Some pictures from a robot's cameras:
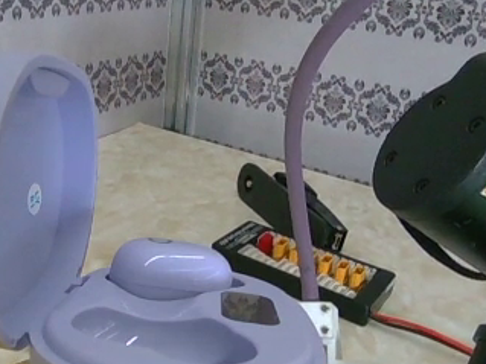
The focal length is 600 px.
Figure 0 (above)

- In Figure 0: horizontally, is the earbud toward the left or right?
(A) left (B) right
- A
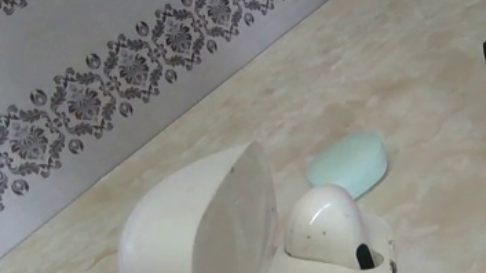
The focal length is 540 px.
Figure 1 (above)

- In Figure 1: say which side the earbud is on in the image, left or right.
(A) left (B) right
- B
